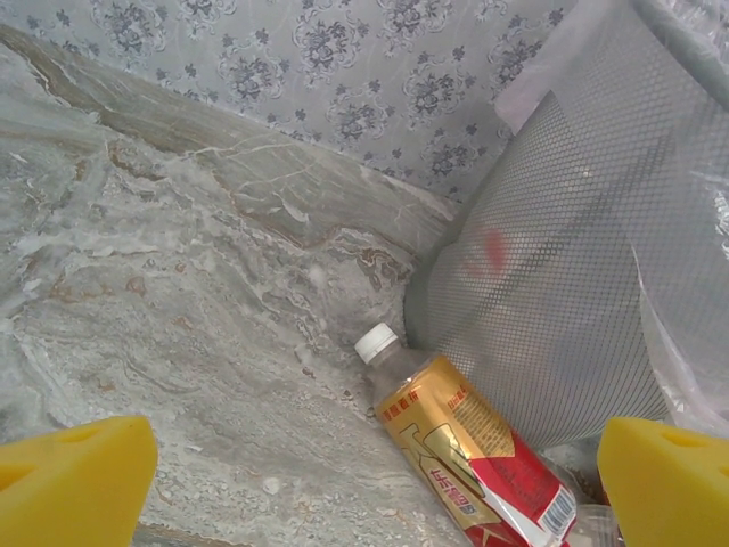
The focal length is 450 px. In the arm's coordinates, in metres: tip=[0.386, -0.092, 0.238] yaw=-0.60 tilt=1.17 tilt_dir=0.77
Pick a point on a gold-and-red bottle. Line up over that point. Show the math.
Gold-and-red bottle: at (473, 450)
Spot straight below the gripper: below the picture
Gap right in the picture ~ 0.142 m
Gap up in the picture ~ 0.061 m
Picture right, in the arm's axes = (cos(yaw), sin(yaw)) = (cos(-0.60), sin(-0.60)) = (0.825, -0.565)
Picture up, in the arm's axes = (-sin(yaw), cos(yaw)) = (0.565, 0.825)
Move = gap right * picture right + gap up * picture up = 0.142 * (0.825, -0.565) + 0.061 * (0.565, 0.825) = (0.152, -0.030) m
Target = tip + move = (0.386, -0.092) + (0.152, -0.030) = (0.538, -0.122) m
Distance to move = sqrt(0.152**2 + (-0.030)**2) = 0.155 m
Lined up already (within 0.02 m)? 0.155 >= 0.02, so no
